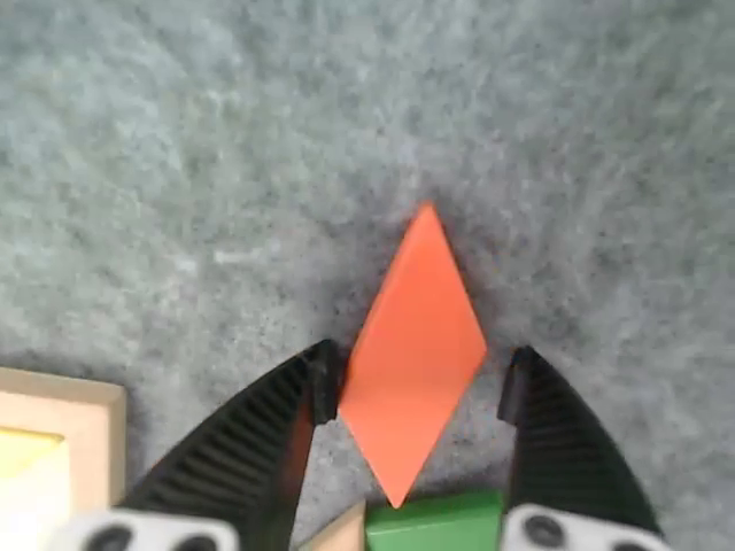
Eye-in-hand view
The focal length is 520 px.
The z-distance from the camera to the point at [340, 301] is 112 mm.
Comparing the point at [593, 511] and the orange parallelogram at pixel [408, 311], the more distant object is the orange parallelogram at pixel [408, 311].
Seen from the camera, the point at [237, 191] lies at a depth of 103 mm.
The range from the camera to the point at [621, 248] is 106 mm.
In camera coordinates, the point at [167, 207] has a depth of 105 mm.
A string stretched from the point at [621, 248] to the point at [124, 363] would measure 110 mm.
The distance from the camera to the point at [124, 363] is 119 mm.
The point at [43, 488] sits 126 mm from the camera.
